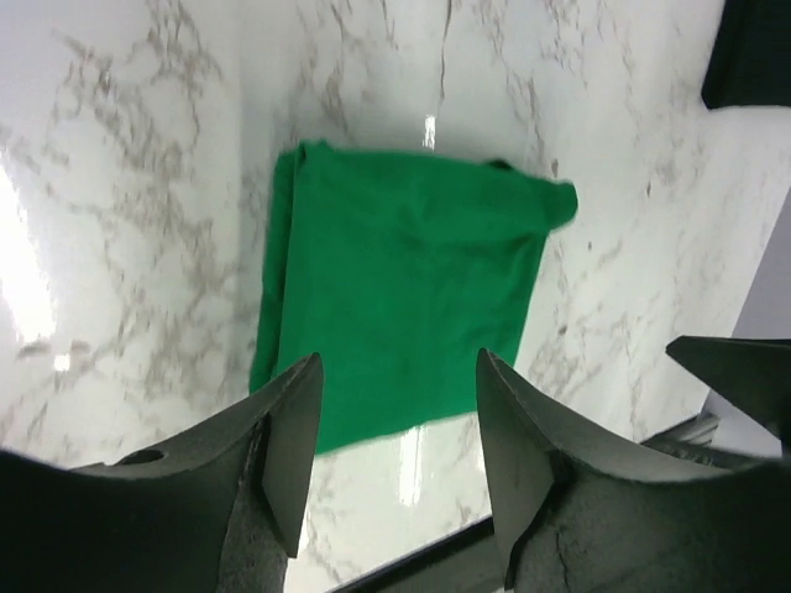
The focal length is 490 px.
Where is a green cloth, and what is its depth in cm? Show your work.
Location: (402, 260)
Opposite edges: (397, 432), (429, 154)
Apparent size = √((429 − 397)² + (432 − 154)²) = 280 px
Real size ≈ 18.0 cm
Distance = focal length × real size / apparent size = 490 × 18.0 / 280 = 31.5 cm
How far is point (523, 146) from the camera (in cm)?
35.0
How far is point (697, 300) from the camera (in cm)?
57.8
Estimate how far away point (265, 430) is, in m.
0.086
